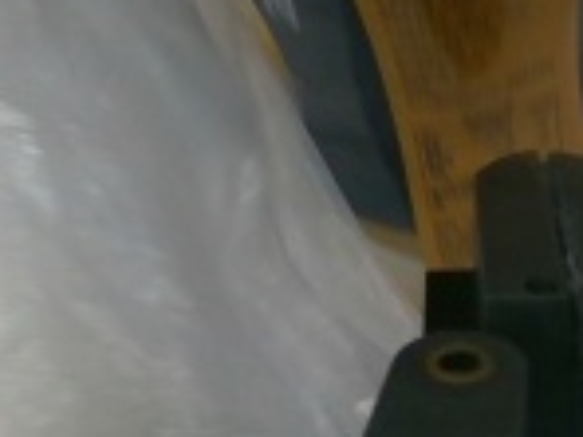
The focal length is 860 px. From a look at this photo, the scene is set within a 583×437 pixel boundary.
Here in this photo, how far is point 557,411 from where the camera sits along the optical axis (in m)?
0.078

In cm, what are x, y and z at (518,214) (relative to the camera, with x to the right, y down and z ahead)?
(2.4, 0.0, 9.0)

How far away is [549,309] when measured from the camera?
7.7cm

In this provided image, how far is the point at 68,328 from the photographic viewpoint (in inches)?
7.47

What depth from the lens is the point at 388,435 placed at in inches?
2.53

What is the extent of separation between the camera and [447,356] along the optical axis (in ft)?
0.240

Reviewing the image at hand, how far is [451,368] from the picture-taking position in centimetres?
7.3

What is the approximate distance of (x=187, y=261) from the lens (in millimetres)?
188

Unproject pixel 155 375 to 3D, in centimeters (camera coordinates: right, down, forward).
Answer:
(-2.5, 3.1, 17.9)

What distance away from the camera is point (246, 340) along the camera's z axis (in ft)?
0.572

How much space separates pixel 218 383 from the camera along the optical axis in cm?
17.3

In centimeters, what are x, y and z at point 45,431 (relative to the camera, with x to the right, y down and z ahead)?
(-4.5, 4.0, 17.8)
